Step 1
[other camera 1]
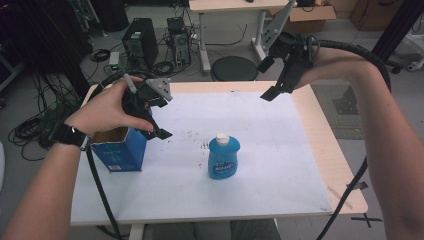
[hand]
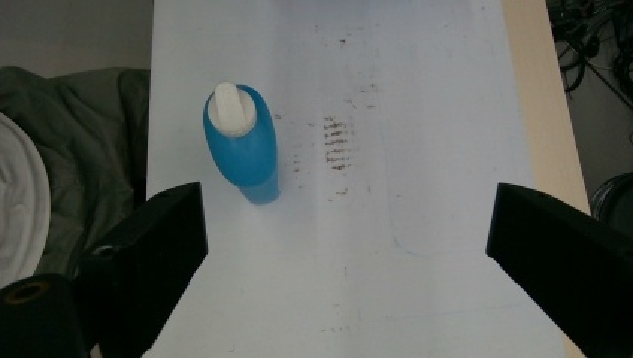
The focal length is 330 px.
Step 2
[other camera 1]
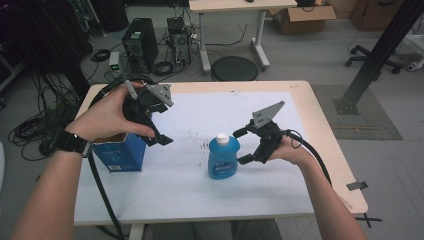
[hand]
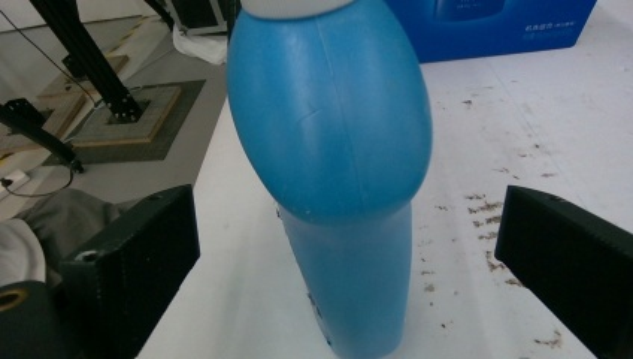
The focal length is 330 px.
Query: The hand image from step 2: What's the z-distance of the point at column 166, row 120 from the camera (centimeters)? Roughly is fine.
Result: 152 centimetres
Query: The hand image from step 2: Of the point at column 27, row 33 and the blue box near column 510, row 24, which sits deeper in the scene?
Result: The point at column 27, row 33
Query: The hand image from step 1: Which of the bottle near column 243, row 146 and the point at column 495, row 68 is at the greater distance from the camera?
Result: The point at column 495, row 68
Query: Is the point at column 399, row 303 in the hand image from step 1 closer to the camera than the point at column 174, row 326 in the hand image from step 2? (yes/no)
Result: No
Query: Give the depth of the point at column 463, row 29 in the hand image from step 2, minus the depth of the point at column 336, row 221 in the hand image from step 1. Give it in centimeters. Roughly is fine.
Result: -7 centimetres
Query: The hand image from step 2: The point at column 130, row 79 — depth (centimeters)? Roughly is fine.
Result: 185 centimetres
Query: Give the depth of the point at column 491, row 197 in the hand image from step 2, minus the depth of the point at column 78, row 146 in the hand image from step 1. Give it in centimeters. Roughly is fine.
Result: -27 centimetres
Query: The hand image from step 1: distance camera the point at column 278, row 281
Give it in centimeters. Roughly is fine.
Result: 39 centimetres
